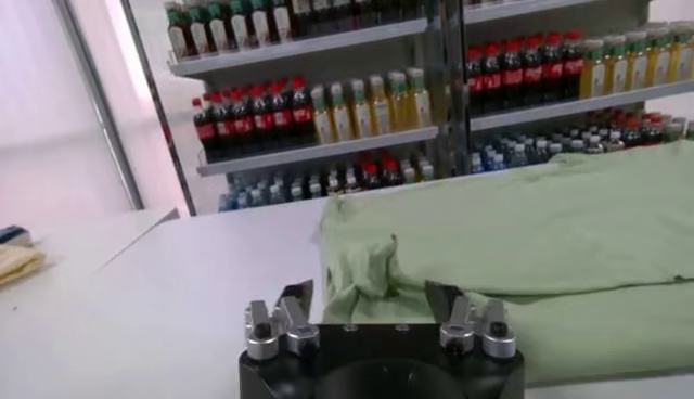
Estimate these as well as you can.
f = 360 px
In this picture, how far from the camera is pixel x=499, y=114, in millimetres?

Somewhere near 1264 millimetres.

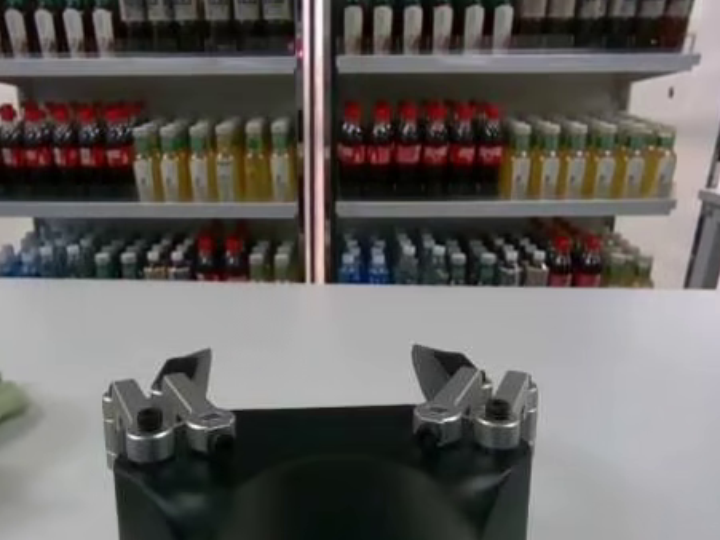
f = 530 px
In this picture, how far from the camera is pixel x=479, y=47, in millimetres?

Somewhere near 1357 millimetres.

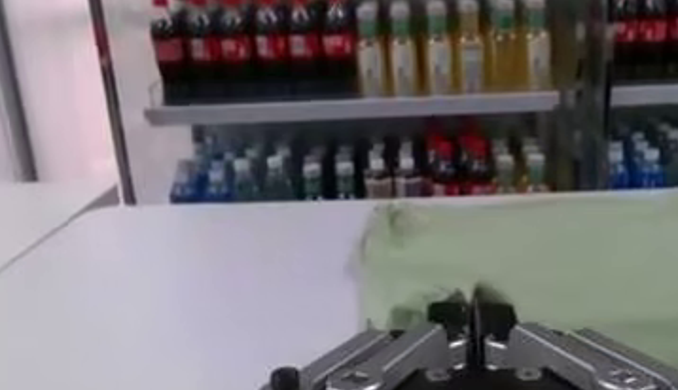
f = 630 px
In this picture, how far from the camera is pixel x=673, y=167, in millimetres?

Somewhere near 1313 millimetres.

